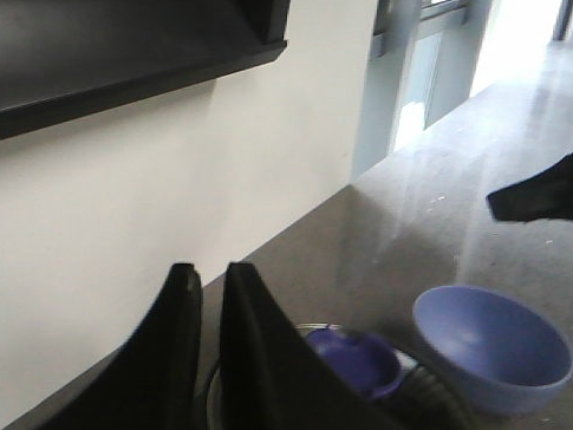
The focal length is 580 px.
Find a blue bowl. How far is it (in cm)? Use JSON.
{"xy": [503, 354], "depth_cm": 63.0}
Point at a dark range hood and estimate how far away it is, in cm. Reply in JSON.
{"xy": [7, 8], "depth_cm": 35.7}
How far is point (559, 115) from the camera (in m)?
1.432
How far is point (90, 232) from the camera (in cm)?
52.9
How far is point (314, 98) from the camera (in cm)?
81.2
